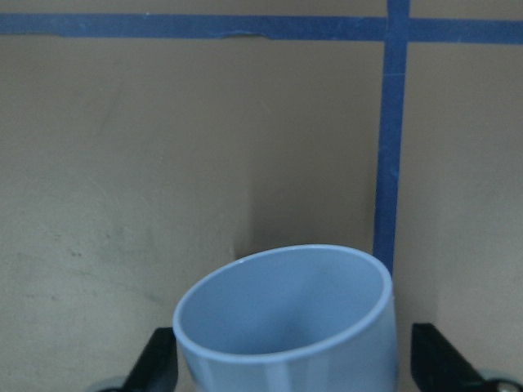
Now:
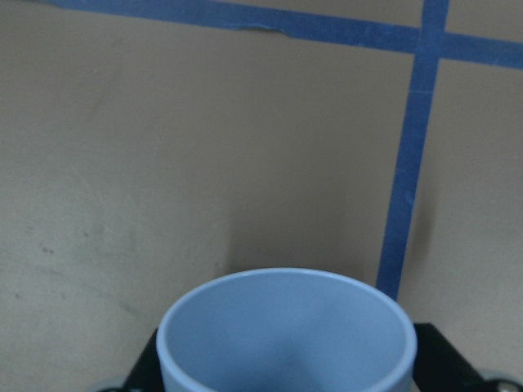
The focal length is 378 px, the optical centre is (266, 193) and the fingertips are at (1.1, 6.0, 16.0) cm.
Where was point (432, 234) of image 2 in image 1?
[419, 202]
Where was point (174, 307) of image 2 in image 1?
[186, 295]
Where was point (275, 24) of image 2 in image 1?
[256, 29]
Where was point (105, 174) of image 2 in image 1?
[119, 180]
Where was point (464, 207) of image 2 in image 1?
[445, 174]
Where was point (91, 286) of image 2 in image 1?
[117, 282]
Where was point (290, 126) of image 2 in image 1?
[279, 118]
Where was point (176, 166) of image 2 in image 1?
[181, 166]
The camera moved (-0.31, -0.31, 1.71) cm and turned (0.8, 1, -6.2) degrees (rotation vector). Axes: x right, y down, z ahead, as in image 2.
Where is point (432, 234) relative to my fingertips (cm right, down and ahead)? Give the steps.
Match in image 1: (419, 202)
Lens distortion: small
With the camera's turn undone = (419, 202) rotated by (-0.8, -1, 6.2) degrees = (409, 223)
Parallax in x = 409 - 432 = -23 px
Pixels from centre = 409 - 266 = 143 px
Depth = (focal length * move right - pixels from centre * move ahead) / parallax = (378 * (-0.31) - 143 * 1.71) / (-23) = (-117.18 - 244.53) / (-23) = -361.71 / (-23) = 15.7 cm
Right of the camera = (x - centre x) * depth / focal length = (432 - 266) * 15.7 / 378 = 6.9 cm
Down from the camera = (y - centre y) * depth / focal length = (234 - 193) * 15.7 / 378 = 1.7 cm
Offset = (right, down, depth) - fingertips = (6.9, 1.7, 15.7) - (1.1, 6.0, 16.0) = (5.8, -4.3, -0.3) cm
Would the fingertips close on that exact spot? no
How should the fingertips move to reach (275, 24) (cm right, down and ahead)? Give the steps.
Match in image 1: (256, 29)
Lens distortion: small
With the camera's turn undone = (256, 29) rotated by (-0.8, -1, 6.2) degrees = (267, 35)
Parallax in y = 35 - 24 = 11 px
Pixels from centre = 35 - 193 = -158 px
Depth = (focal length * move down - pixels from centre * move ahead) / parallax = (378 * (-0.31) - (-158) * 1.71) / 11 = (-117.18 - (-270.18)) / 11 = 153 / 11 = 13.9 cm
Right of the camera = (x - centre x) * depth / focal length = (275 - 266) * 13.9 / 378 = 0.3 cm
Down from the camera = (y - centre y) * depth / focal length = (24 - 193) * 13.9 / 378 = -6.2 cm
Offset = (right, down, depth) - fingertips = (0.3, -6.2, 13.9) - (1.1, 6.0, 16.0) = (-0.8, -12.2, -2.1) cm
Would the fingertips close on that exact spot? no
